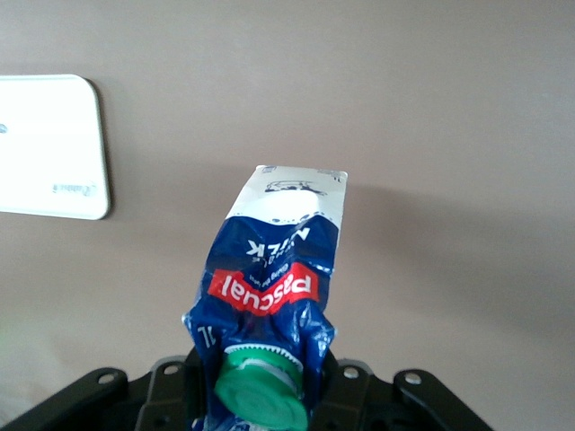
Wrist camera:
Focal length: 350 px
The real-world distance between the spot at (321, 155) and the spot at (74, 196) is approximately 0.417 m.
Given the spot at (492, 77) and the spot at (74, 196), the farther one from the lens is the spot at (74, 196).
The z-distance from the camera to the spot at (57, 228) is 0.601 m.
The scene depth at the spot at (20, 200) is 0.605 m.
Straight-line distance, the spot at (57, 228) to the spot at (87, 193): 0.103 m.
From the camera's viewpoint, the closer of the spot at (321, 155) and the spot at (87, 193) is the spot at (321, 155).
In camera coordinates, the spot at (273, 363) has a depth of 0.118 m.
